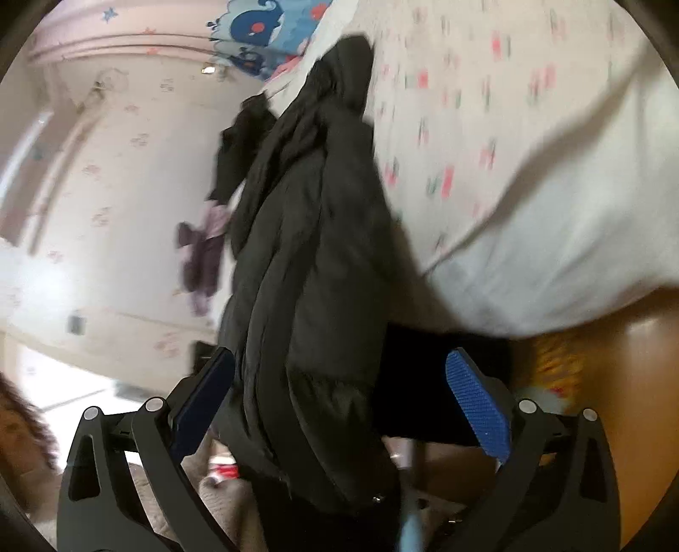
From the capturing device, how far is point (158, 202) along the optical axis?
3.547ft

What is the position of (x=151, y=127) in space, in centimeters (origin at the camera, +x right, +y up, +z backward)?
(-112.5, 90.2, -109.3)

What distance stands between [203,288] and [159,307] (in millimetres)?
425

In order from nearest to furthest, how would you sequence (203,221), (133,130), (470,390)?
(470,390), (203,221), (133,130)

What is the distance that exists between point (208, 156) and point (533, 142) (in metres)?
1.56

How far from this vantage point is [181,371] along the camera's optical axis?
0.97 meters

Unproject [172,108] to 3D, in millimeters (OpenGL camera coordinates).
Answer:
(-1041, 1059, -1151)

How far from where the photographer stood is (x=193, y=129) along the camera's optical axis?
4.009 ft

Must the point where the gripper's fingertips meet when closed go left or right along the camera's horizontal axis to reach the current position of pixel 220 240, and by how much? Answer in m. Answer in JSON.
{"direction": "left", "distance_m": 0.416}

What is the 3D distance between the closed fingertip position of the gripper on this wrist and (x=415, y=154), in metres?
0.14

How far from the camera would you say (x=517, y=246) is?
0.10m

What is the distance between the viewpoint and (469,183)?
4.79 inches

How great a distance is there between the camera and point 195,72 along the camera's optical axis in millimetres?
1011

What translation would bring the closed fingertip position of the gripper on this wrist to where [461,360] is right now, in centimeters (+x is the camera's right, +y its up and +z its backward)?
(5.2, 0.1, 3.0)

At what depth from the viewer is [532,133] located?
8.0 cm

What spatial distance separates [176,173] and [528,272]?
1.53 m

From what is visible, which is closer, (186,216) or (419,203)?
(419,203)

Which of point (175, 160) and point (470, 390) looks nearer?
point (470, 390)

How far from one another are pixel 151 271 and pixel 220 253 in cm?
49.1

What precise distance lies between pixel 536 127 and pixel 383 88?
167 millimetres

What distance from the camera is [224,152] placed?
1.04 m

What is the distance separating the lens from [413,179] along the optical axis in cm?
16.5

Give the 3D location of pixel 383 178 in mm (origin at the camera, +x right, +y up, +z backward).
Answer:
(36, 76, -192)

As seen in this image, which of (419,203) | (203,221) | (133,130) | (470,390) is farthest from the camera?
(133,130)

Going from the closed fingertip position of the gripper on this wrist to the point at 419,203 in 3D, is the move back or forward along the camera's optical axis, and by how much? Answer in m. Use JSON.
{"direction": "forward", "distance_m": 0.031}

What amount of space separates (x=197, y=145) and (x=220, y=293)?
997 millimetres

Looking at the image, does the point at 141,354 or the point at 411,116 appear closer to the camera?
the point at 411,116
